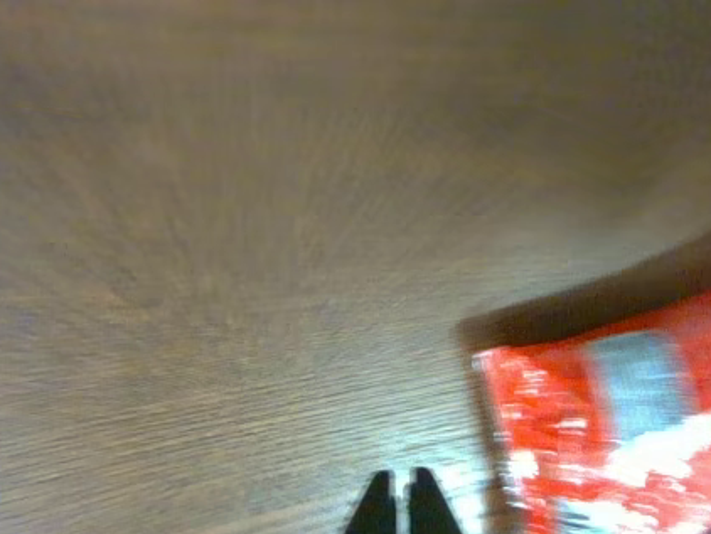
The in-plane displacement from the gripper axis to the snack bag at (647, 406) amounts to 77mm right and 34mm down.
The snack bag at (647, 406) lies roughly 111mm from the fingertips.
